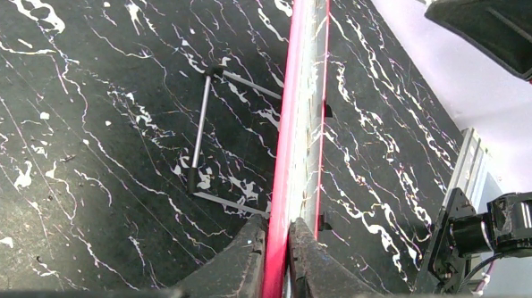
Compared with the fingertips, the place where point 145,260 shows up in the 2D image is lower.
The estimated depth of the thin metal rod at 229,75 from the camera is 0.435 m.
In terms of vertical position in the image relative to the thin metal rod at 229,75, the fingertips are further down.
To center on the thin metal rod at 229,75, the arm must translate left.
